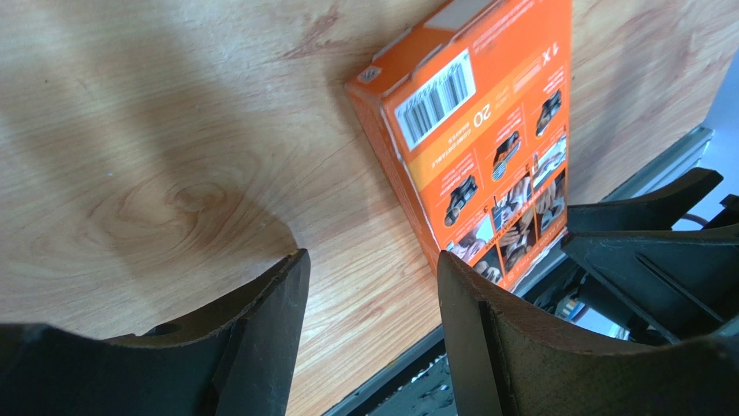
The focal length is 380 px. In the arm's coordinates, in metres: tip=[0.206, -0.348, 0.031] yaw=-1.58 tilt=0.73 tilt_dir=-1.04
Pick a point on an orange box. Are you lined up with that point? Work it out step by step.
Orange box: at (460, 91)
Going straight down, the gripper lands at: (341, 233)
Error right in the image ≈ 0.035 m
Error up in the image ≈ 0.061 m
Image right, in the arm's axes = (cos(yaw), sin(yaw)) = (cos(-1.58), sin(-1.58)) = (-0.009, -1.000)
Image up, in the arm's axes = (-sin(yaw), cos(yaw)) = (1.000, -0.009)
Move = error right × image right + error up × image up = 0.035 × (-0.009, -1.000) + 0.061 × (1.000, -0.009) = (0.061, -0.036) m
Target = tip + move = (0.206, -0.348) + (0.061, -0.036) = (0.267, -0.384) m
Length of the move = √(0.061² + (-0.036)²) = 0.071 m
Lined up (within 0.02 m)? 0.071 ≥ 0.02, so no
